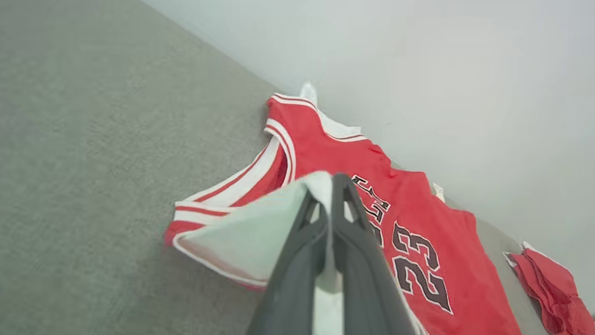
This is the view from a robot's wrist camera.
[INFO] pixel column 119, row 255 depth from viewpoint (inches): 7.6
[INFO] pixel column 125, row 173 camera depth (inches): 8.9
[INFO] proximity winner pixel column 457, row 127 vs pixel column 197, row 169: pixel column 197, row 169
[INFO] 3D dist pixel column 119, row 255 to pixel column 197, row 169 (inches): 3.5
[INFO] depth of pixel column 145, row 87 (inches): 11.5
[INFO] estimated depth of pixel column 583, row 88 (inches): 22.1
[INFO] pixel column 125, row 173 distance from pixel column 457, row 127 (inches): 25.0
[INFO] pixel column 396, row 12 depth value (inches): 20.4
